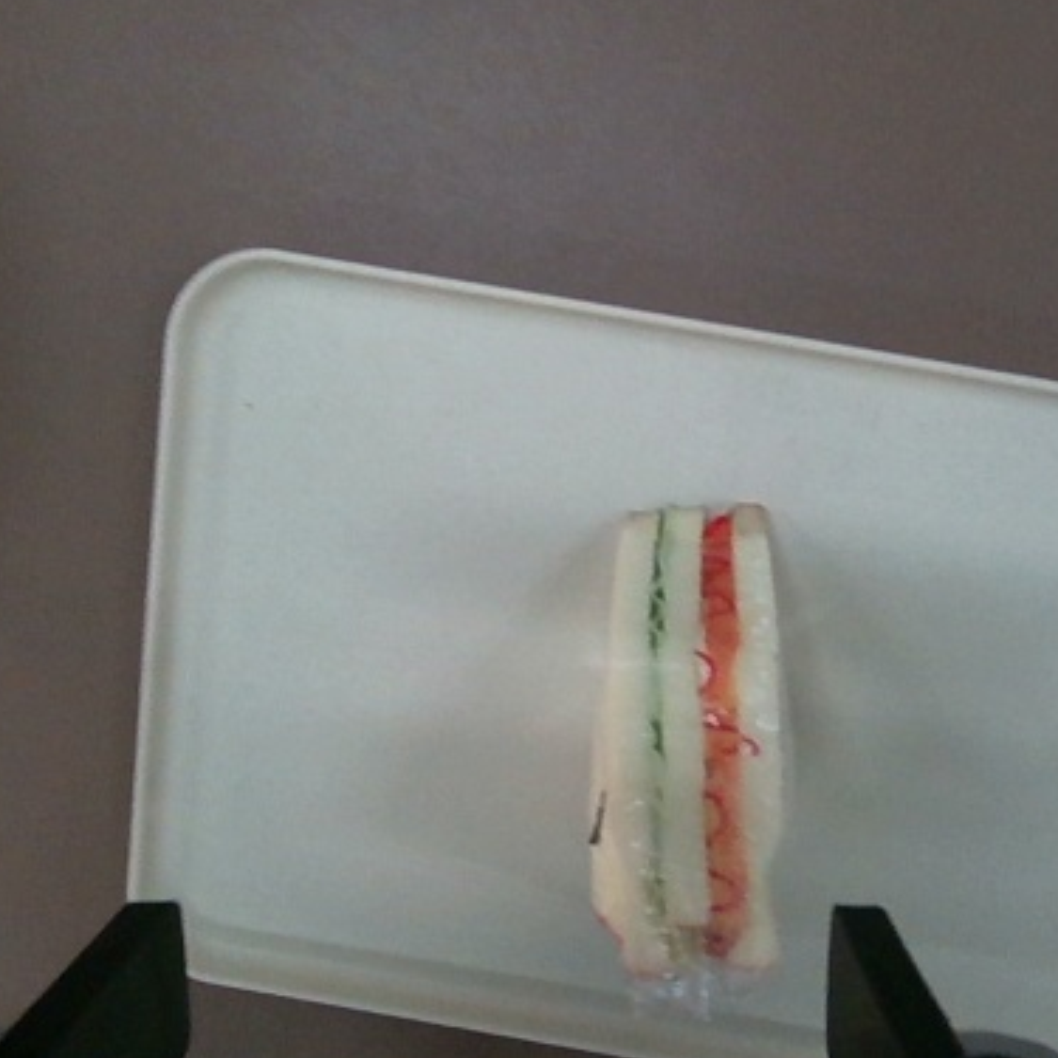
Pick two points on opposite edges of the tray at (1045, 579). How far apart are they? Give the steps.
Real size ≈ 26.9 cm
Edges: (640, 1056), (762, 333)
Size in the image = sqrt((762 - 640)^2 + (1056 - 333)^2) = 733 px
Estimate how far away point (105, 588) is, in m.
0.385
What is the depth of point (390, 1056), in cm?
42.1
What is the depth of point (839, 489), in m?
0.361
